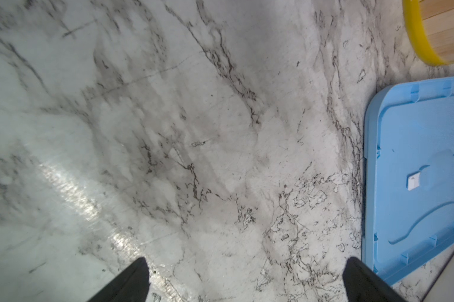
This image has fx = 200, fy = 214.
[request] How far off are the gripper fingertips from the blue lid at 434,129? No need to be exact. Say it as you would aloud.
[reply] Thirty-three centimetres.
